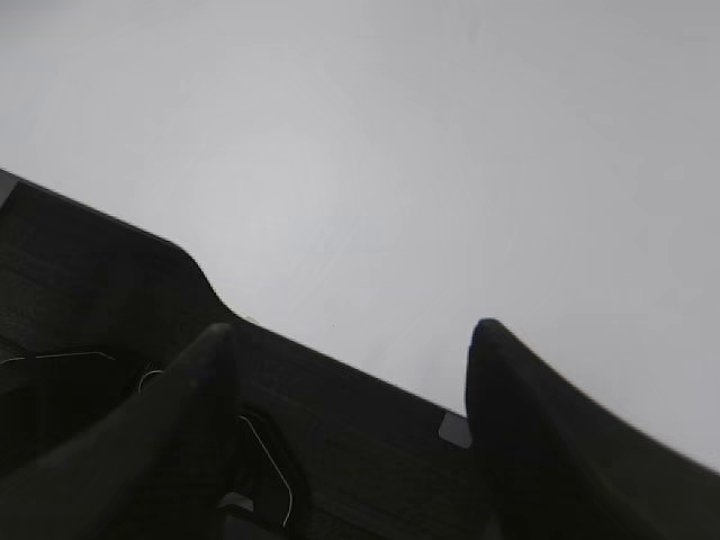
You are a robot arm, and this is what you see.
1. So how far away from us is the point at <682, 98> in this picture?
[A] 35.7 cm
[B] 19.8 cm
[A] 35.7 cm
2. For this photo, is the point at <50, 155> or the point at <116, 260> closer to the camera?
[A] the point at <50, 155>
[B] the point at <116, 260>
[A] the point at <50, 155>
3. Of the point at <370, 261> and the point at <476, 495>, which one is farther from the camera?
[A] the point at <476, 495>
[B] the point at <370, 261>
[A] the point at <476, 495>
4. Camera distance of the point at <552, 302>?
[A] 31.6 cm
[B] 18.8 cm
[A] 31.6 cm
